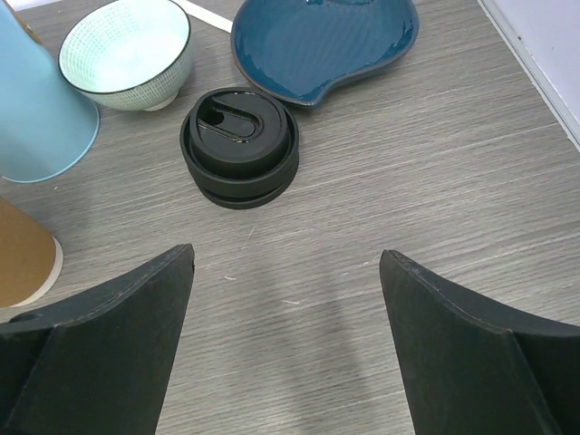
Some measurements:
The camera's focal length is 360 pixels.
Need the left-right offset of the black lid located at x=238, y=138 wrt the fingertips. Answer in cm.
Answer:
Left by 3.5 centimetres
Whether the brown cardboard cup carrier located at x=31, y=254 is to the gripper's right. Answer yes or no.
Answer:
No
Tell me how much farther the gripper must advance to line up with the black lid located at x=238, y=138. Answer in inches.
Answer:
4.9 inches
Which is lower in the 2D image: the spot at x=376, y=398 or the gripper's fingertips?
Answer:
The spot at x=376, y=398
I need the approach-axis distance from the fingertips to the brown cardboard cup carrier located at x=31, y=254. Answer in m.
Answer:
0.054 metres
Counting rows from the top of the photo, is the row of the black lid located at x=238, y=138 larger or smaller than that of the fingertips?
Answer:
Smaller
